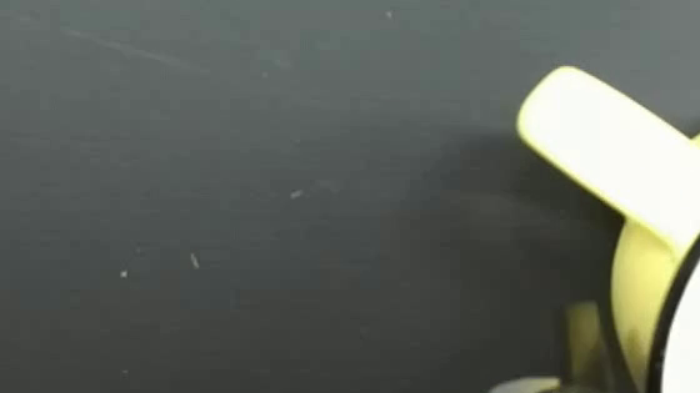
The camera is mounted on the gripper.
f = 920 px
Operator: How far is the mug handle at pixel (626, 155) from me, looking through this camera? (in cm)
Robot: It's roughly 17.0 cm from the lens.
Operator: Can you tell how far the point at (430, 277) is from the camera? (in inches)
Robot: Roughly 8.9 in from the viewpoint.
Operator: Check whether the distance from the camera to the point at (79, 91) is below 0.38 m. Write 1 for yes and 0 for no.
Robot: 1
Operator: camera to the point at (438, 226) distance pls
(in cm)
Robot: 22.5 cm from the camera.
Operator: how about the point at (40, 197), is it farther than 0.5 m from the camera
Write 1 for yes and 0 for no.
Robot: 0
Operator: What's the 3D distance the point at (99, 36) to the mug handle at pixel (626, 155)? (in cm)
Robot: My estimate is 12.8 cm.
